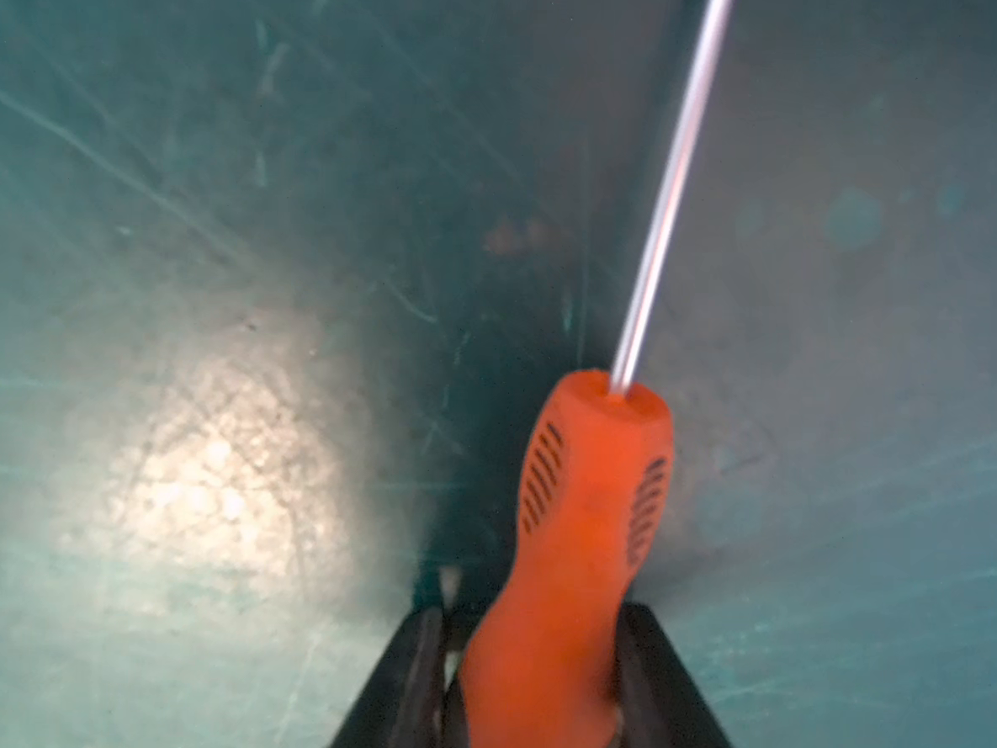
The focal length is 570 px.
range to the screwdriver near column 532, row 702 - 71 mm
